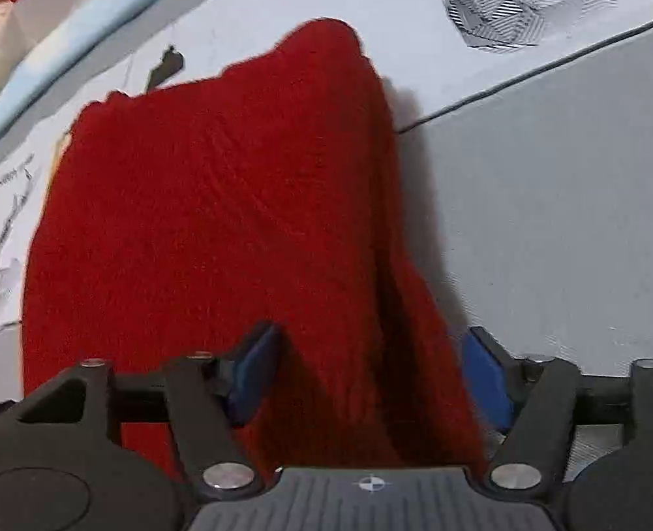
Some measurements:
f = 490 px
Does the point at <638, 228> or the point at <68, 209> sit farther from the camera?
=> The point at <68, 209>
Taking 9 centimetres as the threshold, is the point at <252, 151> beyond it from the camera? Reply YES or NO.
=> YES
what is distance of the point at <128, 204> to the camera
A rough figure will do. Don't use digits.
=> Twenty-four centimetres
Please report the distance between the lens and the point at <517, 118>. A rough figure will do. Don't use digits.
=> Twenty-five centimetres
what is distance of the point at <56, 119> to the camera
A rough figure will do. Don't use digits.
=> Fifty-nine centimetres
